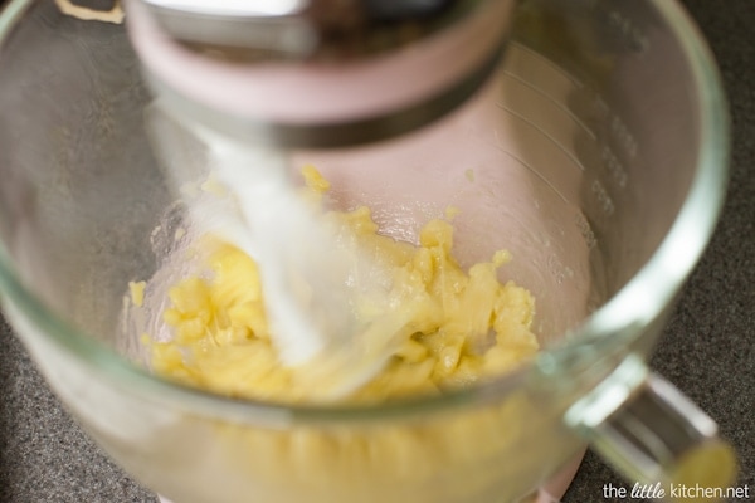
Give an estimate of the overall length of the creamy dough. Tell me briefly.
My estimate is 0.140 m.

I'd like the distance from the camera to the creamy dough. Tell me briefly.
It's about 0.502 m away.

